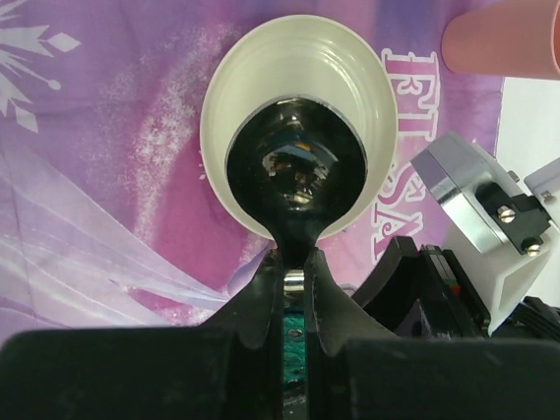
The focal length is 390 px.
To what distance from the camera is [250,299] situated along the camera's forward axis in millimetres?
93

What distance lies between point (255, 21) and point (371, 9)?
12.2 cm

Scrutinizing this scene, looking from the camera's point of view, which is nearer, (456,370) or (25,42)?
(456,370)

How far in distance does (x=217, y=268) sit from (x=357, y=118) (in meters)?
0.200

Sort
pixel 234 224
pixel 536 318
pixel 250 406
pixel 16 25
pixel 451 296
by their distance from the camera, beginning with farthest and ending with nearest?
pixel 234 224, pixel 16 25, pixel 536 318, pixel 451 296, pixel 250 406

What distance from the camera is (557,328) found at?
0.181 m

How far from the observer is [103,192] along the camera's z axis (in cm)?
30.5

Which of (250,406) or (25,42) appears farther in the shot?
(25,42)

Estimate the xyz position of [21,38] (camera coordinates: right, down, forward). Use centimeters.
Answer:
(-17.3, -11.4, 25.9)

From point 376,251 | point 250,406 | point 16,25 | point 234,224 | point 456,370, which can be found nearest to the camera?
point 456,370

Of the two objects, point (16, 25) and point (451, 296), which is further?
point (16, 25)

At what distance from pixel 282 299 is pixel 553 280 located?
0.732 meters

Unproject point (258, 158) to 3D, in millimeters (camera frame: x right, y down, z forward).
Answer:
(-7, -17, 127)

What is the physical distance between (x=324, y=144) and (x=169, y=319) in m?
0.284

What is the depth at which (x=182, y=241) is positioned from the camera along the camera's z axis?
34.2 centimetres

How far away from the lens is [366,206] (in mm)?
388

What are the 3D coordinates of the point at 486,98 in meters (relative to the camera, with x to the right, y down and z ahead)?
(0.255, -0.137, 0.462)

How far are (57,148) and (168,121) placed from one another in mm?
82

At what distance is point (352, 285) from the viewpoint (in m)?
0.439

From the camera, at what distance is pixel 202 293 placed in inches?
14.23

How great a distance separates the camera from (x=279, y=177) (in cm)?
12.9

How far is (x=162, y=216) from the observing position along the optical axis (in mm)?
330

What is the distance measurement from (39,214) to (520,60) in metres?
0.424
